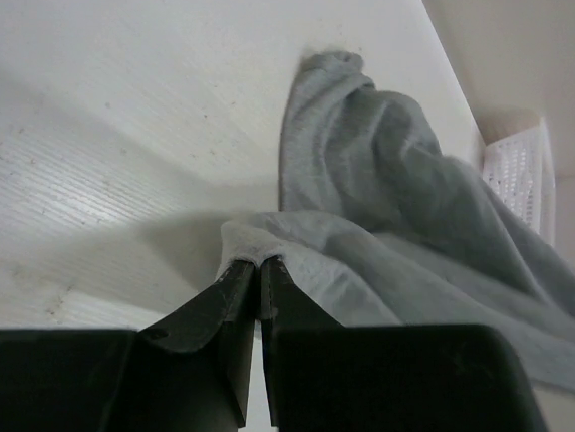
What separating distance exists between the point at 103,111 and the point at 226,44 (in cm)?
10.8

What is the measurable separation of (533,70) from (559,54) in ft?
0.141

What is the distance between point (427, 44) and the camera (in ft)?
1.885

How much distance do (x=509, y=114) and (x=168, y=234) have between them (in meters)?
0.765

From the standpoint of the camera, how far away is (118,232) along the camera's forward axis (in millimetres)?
211

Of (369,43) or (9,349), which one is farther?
(369,43)

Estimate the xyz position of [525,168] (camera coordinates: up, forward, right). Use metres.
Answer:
(0.092, 0.766, 0.457)

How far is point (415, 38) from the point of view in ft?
1.760

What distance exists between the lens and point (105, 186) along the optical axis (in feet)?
0.674

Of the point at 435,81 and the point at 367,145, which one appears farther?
the point at 435,81

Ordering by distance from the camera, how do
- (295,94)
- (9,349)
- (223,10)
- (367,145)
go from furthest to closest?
(367,145), (295,94), (223,10), (9,349)

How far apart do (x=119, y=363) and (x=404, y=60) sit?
1.793 feet

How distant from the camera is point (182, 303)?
9.52 inches

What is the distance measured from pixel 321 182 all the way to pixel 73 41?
212 mm

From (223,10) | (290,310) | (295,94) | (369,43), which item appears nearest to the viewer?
(290,310)

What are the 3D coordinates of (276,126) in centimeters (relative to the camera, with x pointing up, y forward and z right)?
(7.2, 31.3, -0.9)

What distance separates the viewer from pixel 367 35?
1.412 feet

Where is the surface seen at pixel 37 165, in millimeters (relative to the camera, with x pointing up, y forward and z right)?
(24, 180, -119)

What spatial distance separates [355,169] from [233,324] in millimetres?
293

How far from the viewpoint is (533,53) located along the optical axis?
636mm

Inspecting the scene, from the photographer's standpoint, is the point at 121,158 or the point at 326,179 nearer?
the point at 121,158

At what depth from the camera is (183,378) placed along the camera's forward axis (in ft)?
0.143

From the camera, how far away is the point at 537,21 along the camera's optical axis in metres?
0.584
